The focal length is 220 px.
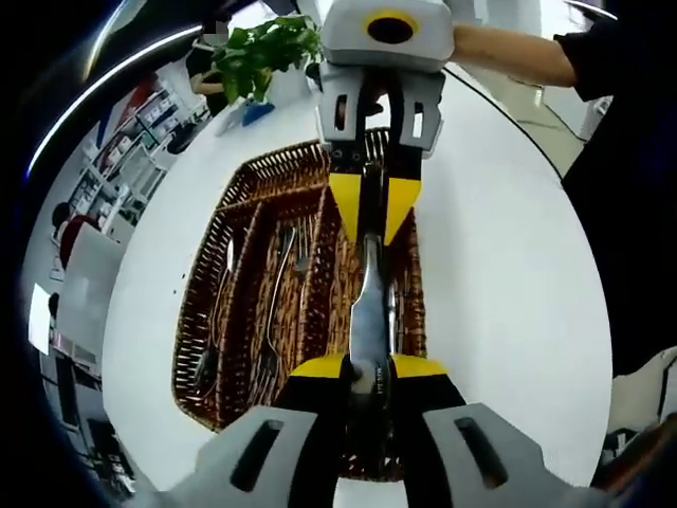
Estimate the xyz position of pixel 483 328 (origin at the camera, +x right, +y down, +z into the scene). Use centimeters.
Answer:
(11.0, 6.0, 16.9)

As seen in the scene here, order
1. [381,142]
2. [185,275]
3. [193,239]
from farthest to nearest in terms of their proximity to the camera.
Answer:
[193,239]
[185,275]
[381,142]

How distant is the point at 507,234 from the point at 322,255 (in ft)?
0.64

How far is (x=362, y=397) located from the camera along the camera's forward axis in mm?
96

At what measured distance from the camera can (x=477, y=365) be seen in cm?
15.7

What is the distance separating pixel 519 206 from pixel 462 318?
0.512 ft

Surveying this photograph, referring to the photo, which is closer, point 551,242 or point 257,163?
point 551,242

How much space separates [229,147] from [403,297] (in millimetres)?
613

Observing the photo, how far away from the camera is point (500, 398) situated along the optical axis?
0.447 ft

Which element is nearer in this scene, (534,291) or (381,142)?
(534,291)

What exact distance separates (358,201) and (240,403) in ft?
0.70

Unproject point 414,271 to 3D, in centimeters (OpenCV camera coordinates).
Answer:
(4.0, 0.8, 15.6)

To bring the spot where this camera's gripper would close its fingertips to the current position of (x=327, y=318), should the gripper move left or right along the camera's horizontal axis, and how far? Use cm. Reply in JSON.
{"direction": "left", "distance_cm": 2.5}

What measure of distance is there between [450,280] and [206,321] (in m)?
0.28

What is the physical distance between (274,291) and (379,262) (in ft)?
0.41

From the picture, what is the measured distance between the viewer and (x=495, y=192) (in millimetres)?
229

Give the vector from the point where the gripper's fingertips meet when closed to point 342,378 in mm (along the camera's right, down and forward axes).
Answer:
(-4, -1, -39)

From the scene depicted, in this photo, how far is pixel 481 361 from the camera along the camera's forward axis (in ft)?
0.52

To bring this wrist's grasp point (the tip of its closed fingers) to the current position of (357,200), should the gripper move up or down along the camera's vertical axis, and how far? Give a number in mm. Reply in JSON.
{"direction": "up", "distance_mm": 89}

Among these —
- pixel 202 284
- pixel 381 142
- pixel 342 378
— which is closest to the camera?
pixel 342 378

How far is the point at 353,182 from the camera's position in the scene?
135 mm

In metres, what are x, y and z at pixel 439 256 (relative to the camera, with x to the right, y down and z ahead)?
(0.080, -0.004, 0.211)

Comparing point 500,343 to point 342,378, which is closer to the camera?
point 342,378

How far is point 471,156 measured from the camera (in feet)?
0.87

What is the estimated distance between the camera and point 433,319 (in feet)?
0.61

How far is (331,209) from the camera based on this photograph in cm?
23.1

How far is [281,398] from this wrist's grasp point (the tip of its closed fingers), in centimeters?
6.2
